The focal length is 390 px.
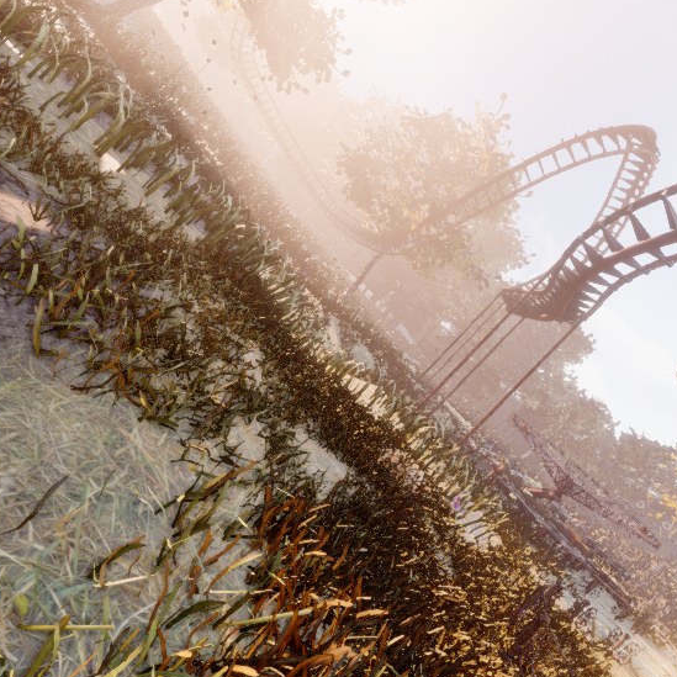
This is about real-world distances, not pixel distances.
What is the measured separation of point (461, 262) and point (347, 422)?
1190 inches

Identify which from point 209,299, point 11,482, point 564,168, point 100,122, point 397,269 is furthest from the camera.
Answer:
point 397,269

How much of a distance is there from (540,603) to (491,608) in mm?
2555

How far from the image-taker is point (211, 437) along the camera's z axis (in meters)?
3.28

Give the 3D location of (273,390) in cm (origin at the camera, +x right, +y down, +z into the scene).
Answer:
(-115, 92, 715)

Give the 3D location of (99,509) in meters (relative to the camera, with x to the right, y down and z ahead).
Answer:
(-1.19, 0.86, 2.06)

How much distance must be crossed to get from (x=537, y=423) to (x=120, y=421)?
70.0 meters

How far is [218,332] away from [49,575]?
3700mm

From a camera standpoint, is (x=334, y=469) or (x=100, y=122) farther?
(x=100, y=122)

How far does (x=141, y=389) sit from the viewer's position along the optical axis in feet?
10.1

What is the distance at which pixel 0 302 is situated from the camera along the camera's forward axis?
2.69m

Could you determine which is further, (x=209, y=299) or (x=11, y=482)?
(x=209, y=299)

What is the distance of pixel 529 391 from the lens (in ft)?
242

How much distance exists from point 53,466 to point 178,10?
89180 millimetres

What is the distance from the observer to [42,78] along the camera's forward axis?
7.15 m

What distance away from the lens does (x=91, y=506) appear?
80.4 inches

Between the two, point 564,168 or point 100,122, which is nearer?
point 100,122

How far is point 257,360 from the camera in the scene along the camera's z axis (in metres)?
6.70

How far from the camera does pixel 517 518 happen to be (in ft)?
63.7

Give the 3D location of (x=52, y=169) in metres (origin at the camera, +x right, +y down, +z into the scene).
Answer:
(-3.47, -2.06, 4.93)

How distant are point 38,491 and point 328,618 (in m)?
2.15

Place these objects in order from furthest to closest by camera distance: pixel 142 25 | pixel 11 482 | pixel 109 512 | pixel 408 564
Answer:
1. pixel 142 25
2. pixel 408 564
3. pixel 109 512
4. pixel 11 482

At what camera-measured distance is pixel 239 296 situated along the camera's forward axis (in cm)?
725
